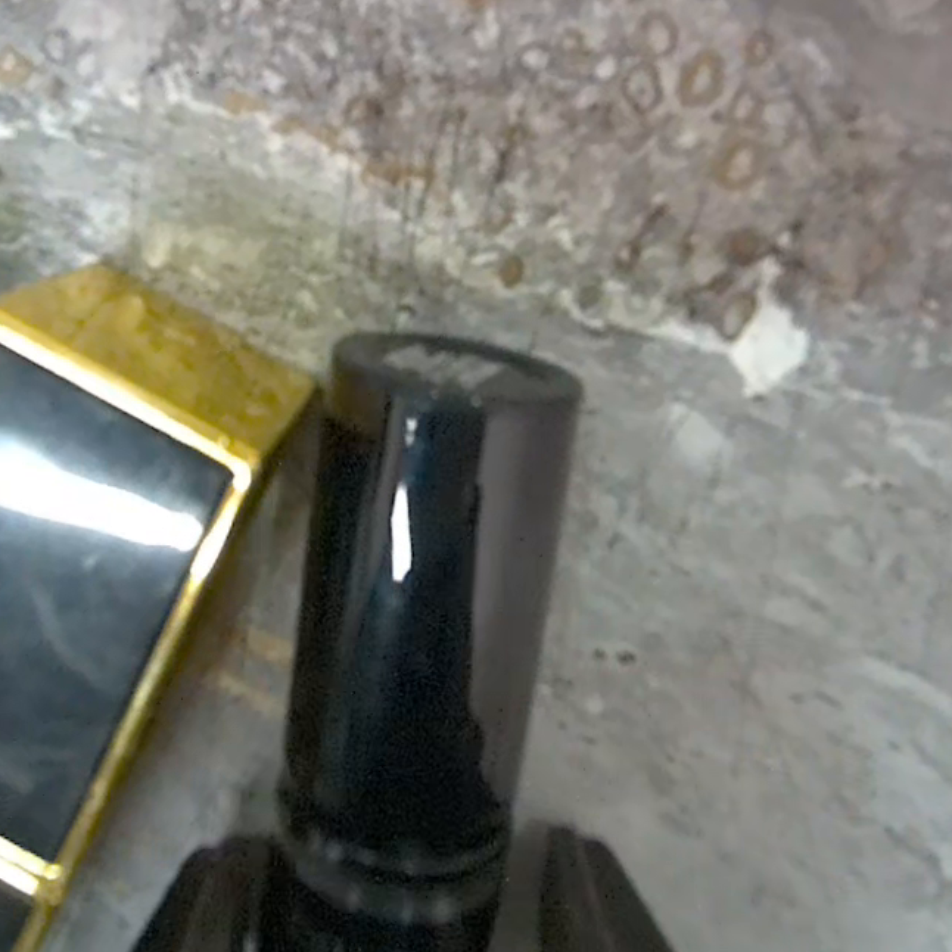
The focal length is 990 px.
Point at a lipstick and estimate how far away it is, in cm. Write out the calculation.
Location: (417, 473)
Opposite edges: (282, 777), (510, 811)
Apparent span = √((510 − 282)² + (811 − 777)²) = 231 px
Real span ≈ 1.8 cm
Distance from the camera = focal length × real span / apparent span = 990 × 1.8 / 231 = 7.7 cm
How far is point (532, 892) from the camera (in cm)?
9.8
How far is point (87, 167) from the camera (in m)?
0.089
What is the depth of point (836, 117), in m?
0.083
